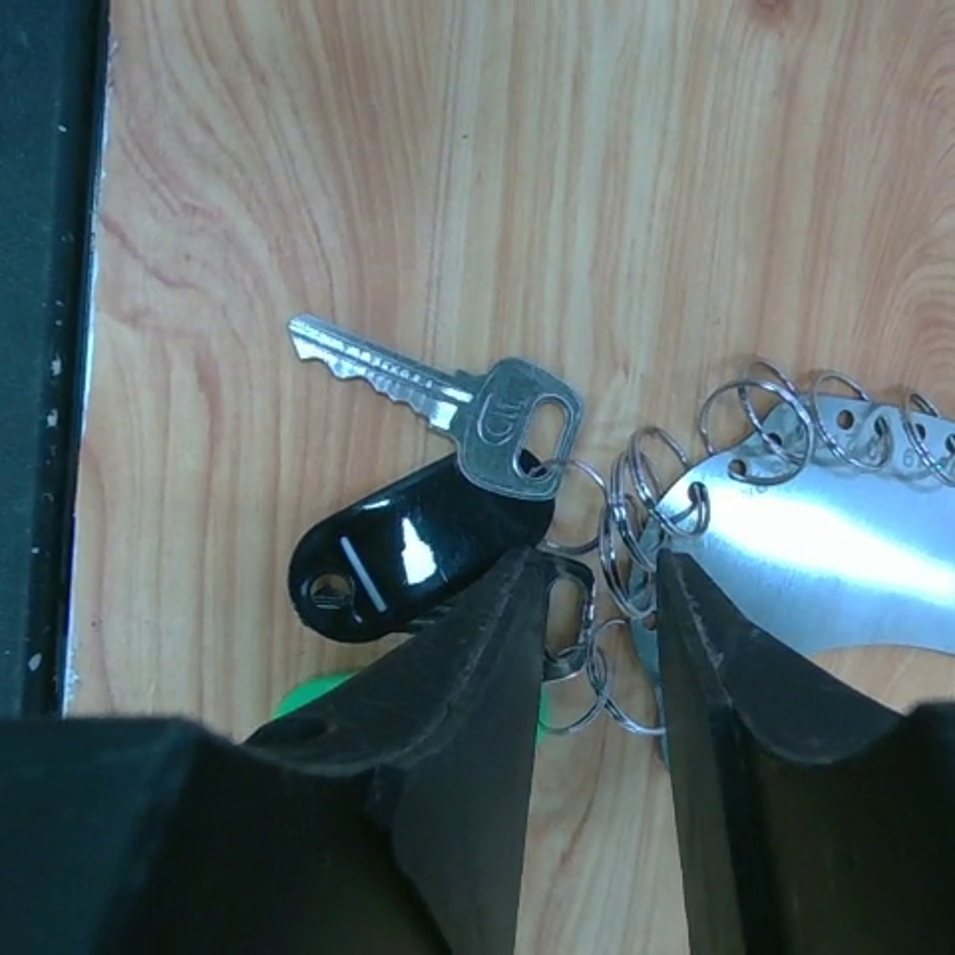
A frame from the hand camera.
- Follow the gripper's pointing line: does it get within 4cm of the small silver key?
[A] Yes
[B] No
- A
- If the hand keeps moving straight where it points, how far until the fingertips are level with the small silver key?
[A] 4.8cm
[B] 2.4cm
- B
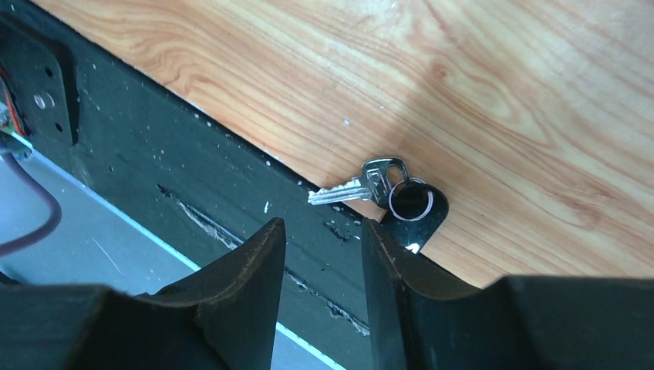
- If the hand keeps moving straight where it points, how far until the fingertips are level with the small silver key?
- 1.1cm
